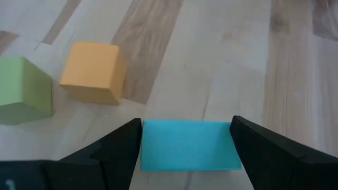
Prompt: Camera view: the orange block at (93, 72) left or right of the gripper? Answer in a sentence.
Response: To bring the tool in line with the orange block at (93, 72), nudge it left.

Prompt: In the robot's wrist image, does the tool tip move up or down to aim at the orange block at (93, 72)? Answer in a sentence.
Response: In the camera picture, the vertical way to aim at the orange block at (93, 72) is up.

